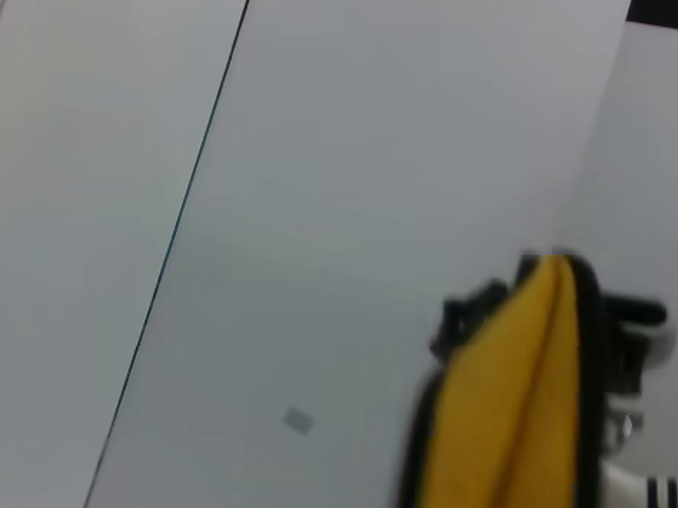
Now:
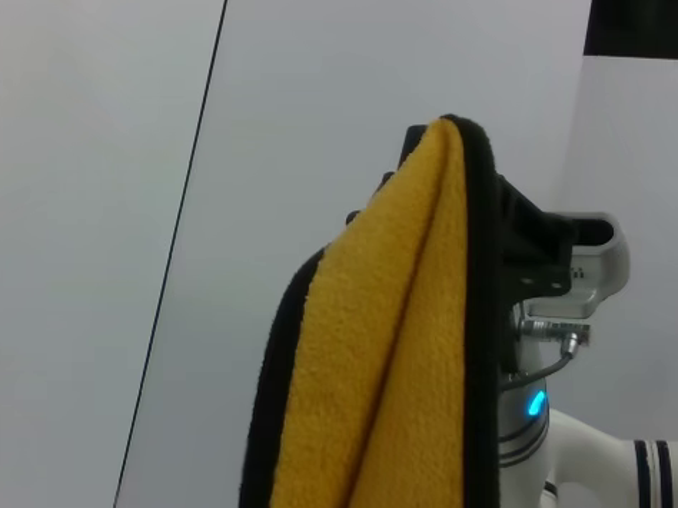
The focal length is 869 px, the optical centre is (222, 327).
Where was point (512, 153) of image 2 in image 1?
[541, 125]
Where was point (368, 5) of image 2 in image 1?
out of view
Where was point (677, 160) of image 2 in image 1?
out of view
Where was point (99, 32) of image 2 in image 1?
out of view
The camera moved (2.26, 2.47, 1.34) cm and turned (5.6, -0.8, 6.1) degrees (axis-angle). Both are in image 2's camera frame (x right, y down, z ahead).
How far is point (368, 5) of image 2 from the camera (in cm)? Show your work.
Same point in image 1: out of view, so can't triangulate
Depth ≈ 94.3 cm
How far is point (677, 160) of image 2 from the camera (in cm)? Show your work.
Same point in image 1: out of view, so can't triangulate
Depth ≈ 127.3 cm
